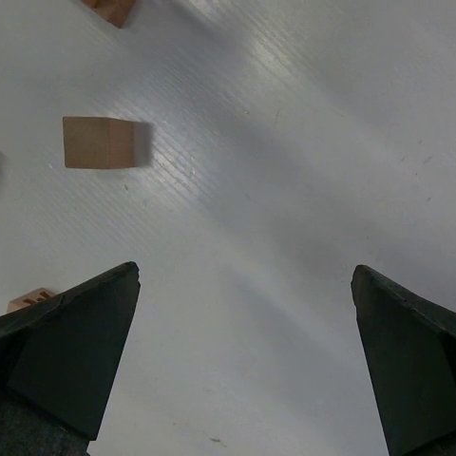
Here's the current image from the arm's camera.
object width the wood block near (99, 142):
4 cm
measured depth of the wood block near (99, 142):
22 cm
